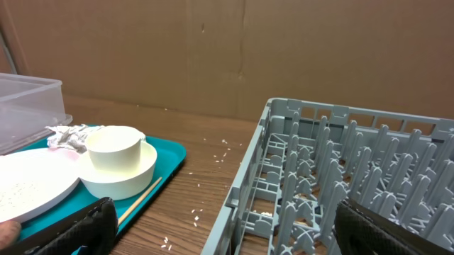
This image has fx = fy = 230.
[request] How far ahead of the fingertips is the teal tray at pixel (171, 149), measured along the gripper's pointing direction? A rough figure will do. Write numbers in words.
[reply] Thirty-four centimetres
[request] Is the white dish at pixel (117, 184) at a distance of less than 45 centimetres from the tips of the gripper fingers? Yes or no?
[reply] Yes
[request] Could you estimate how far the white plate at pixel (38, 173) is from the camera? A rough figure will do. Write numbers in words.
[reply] Thirty-eight centimetres
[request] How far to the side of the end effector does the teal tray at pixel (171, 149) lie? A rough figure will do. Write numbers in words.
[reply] Eleven centimetres to the left
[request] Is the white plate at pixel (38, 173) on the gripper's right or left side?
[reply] Left
